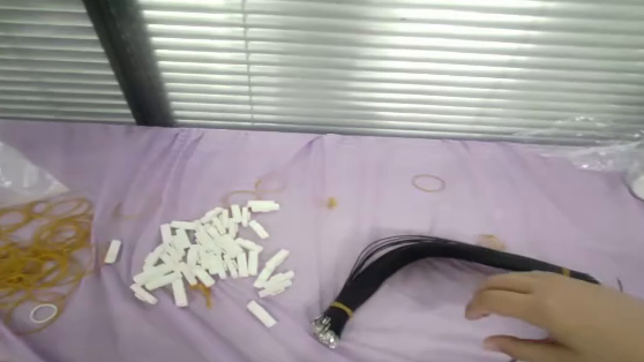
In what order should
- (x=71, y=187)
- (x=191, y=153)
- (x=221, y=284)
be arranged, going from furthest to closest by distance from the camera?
1. (x=191, y=153)
2. (x=71, y=187)
3. (x=221, y=284)

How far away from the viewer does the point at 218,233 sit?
1.316 ft

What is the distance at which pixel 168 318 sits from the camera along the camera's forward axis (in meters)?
0.324

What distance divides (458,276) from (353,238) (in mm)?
117

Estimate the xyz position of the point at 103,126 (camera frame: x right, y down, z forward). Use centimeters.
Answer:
(-34.7, -11.6, 56.5)

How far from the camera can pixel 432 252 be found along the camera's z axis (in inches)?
14.22

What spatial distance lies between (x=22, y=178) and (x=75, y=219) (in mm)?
107

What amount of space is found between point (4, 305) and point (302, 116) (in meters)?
0.460

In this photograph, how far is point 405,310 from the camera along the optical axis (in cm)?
34.6

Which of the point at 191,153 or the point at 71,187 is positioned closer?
the point at 71,187

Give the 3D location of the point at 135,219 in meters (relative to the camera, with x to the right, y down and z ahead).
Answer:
(-0.211, 0.057, 0.409)

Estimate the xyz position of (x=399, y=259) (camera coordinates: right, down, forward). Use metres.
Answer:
(0.074, 0.099, 0.354)

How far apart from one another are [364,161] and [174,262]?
30.3 centimetres

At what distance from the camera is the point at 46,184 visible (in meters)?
0.427

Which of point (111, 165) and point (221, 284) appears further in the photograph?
point (111, 165)

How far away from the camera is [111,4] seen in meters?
0.414

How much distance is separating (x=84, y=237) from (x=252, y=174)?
0.211m

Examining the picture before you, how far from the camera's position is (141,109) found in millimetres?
545

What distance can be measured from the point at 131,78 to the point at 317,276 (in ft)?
1.408

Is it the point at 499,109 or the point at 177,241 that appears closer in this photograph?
the point at 177,241

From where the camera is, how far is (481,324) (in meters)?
0.335

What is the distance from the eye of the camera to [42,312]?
1.062ft

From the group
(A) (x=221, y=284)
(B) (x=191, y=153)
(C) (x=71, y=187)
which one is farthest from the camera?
(B) (x=191, y=153)
